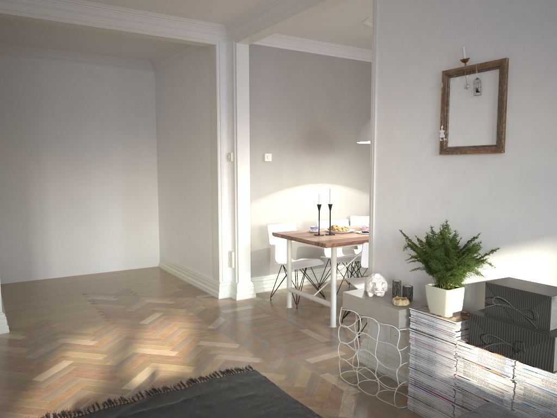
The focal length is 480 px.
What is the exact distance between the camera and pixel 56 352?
3.61 metres

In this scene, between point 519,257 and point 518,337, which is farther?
point 519,257

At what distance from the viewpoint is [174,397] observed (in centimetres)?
289

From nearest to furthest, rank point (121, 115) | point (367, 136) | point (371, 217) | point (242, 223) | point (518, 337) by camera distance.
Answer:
1. point (518, 337)
2. point (371, 217)
3. point (367, 136)
4. point (242, 223)
5. point (121, 115)

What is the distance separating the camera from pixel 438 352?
254cm

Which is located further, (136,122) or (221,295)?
(136,122)

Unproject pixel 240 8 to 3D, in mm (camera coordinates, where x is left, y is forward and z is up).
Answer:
(342, 4296, 1853)

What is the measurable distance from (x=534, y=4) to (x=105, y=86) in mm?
5267

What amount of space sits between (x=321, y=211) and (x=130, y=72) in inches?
123

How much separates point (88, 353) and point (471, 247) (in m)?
2.78

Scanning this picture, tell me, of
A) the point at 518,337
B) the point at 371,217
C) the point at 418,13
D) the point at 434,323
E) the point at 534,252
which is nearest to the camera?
the point at 518,337

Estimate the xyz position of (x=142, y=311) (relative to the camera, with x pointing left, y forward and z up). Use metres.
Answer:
(1.31, 4.65, -0.91)

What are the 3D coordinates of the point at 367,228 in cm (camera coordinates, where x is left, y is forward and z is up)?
(-87, 474, -11)

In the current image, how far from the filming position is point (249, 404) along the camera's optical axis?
280cm

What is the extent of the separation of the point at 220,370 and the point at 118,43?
13.2 ft

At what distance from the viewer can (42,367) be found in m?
3.34

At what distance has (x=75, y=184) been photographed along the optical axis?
612 centimetres

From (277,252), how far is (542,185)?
3109mm

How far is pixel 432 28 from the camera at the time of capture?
2.78m

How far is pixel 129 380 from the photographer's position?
3.14 meters

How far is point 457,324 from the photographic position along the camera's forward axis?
2.45 m

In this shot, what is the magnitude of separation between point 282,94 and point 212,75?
0.81m

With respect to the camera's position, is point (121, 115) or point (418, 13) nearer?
point (418, 13)
